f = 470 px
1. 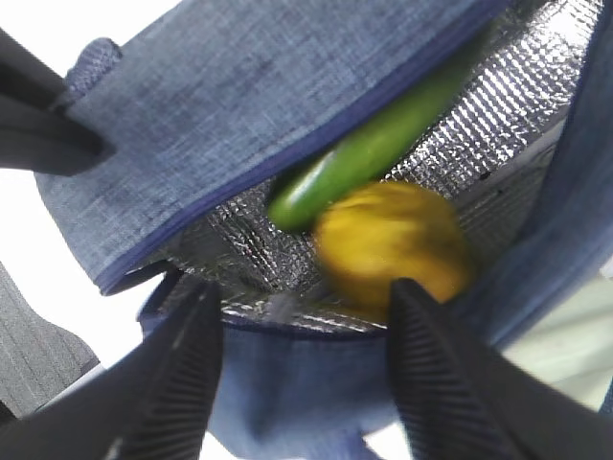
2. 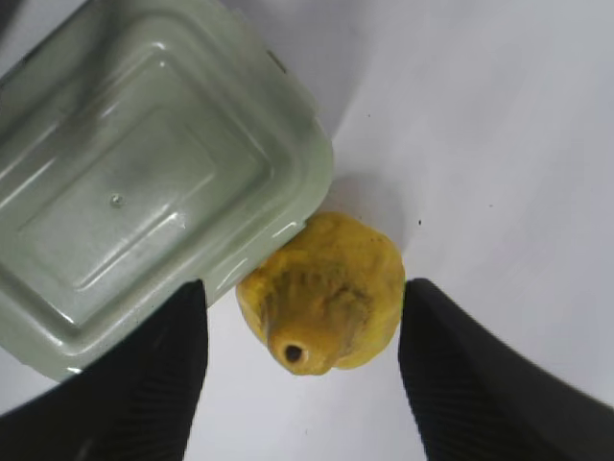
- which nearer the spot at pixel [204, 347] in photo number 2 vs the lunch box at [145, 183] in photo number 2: the spot at pixel [204, 347] in photo number 2
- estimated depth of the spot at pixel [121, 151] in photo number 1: 15.9 centimeters
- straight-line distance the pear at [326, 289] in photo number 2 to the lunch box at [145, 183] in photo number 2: 8.0 centimeters
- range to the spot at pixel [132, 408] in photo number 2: 7.0 centimeters
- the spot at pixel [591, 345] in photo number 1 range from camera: 22.4 centimeters
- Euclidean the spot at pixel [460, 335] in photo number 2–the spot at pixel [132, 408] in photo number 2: 5.8 centimeters
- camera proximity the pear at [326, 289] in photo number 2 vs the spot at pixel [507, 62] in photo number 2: the pear at [326, 289] in photo number 2
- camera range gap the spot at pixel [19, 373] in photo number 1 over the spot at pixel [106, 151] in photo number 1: 123.6 centimeters
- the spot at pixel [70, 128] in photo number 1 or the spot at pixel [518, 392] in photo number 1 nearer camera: the spot at pixel [518, 392] in photo number 1
